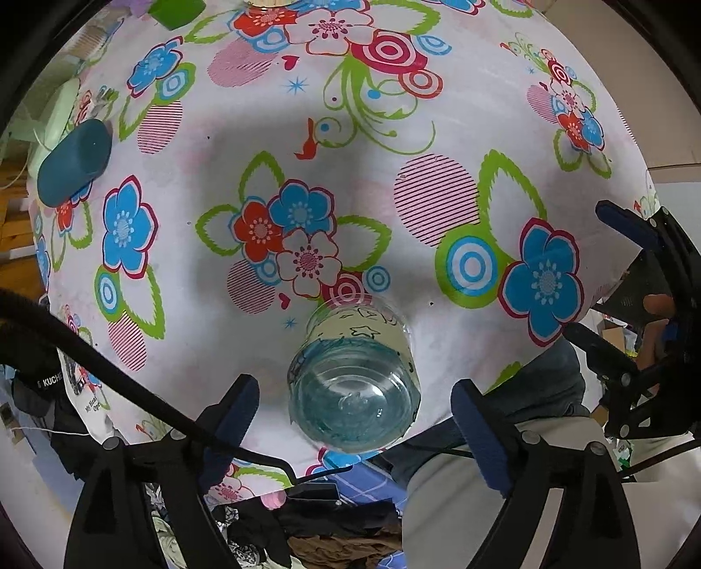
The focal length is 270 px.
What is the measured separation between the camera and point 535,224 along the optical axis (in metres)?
0.155

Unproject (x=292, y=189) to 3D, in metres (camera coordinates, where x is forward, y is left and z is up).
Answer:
(0.157, 0.038, 0.074)

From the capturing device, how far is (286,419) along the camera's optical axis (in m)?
0.196

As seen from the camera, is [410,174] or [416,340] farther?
[416,340]

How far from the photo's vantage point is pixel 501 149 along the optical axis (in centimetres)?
14.4

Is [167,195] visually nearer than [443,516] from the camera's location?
Yes

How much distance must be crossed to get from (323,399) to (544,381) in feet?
1.238

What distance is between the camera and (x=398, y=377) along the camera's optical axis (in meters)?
0.107

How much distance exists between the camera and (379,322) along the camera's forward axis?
0.423ft

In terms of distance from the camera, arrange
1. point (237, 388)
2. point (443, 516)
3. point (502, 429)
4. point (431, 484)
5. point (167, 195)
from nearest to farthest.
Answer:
point (502, 429) < point (237, 388) < point (167, 195) < point (443, 516) < point (431, 484)

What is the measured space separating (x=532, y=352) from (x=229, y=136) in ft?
0.917

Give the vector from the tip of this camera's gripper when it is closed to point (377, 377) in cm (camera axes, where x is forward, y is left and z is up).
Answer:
(-2.4, -1.0, 0.6)

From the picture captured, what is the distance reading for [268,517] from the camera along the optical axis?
0.583 metres

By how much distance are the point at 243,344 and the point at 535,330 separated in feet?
0.722

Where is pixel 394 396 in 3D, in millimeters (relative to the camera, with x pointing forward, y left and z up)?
(108, -17, -39)

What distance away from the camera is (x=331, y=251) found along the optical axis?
166 mm

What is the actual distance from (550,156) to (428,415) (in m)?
0.227

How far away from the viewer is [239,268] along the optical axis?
0.170 metres

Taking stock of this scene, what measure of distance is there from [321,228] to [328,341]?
3.20 inches

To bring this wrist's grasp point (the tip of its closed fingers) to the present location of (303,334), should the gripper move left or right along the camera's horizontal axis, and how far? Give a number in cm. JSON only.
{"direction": "left", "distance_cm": 3.3}

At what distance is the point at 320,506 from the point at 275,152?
0.811m

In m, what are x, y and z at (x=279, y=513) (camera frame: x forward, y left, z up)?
(0.590, 0.215, -0.605)

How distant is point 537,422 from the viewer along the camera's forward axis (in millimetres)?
307

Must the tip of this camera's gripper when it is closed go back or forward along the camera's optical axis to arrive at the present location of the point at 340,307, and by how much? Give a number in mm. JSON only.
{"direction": "forward", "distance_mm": 27}

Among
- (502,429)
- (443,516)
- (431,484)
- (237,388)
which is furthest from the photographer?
(431,484)

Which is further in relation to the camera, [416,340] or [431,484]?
[431,484]

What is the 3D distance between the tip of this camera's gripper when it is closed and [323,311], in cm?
5.1
